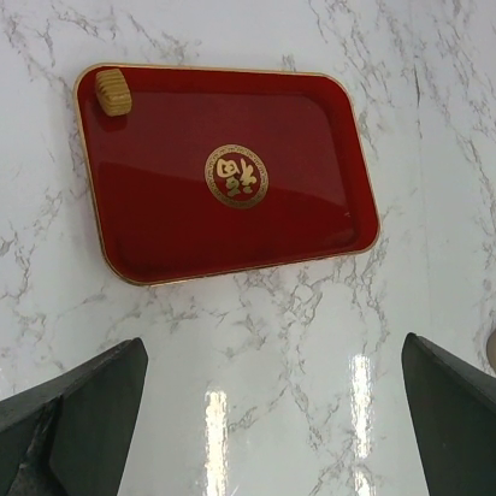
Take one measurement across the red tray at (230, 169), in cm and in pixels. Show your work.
True span ≈ 16.5 cm
Edge pixels: (212, 70), (243, 269)
Span in the image = √((243 − 212)² + (269 − 70)²) = 201 px
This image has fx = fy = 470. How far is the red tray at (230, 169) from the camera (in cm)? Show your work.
Depth = focal length × true span / span in the image = 470 × 16.5 / 201 = 38.6 cm
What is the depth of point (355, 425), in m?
0.41
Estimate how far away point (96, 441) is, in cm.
11.0
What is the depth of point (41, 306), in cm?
31.8
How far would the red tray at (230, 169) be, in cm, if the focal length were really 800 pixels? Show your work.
Depth = focal length × true span / span in the image = 800 × 16.5 / 201 = 65.7 cm
